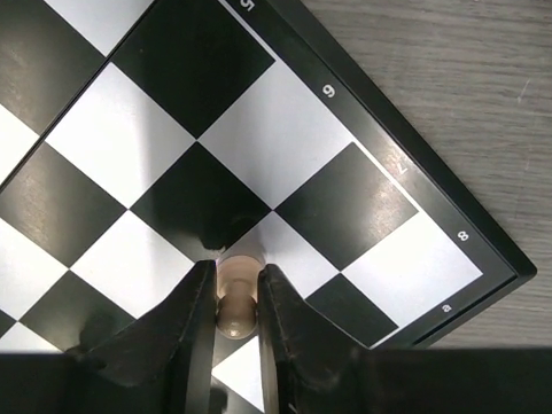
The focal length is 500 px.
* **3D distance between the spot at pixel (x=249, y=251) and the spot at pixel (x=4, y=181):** 78 millimeters
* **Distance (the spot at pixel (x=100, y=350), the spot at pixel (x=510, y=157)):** 140 millimeters
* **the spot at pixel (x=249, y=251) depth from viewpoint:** 158 millimeters
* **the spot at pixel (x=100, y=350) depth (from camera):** 79 millimeters
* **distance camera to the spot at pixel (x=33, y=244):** 155 millimeters
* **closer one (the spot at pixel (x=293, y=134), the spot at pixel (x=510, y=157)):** the spot at pixel (x=293, y=134)
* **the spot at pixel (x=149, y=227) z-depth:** 154 millimeters
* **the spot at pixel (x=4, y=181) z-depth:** 145 millimeters
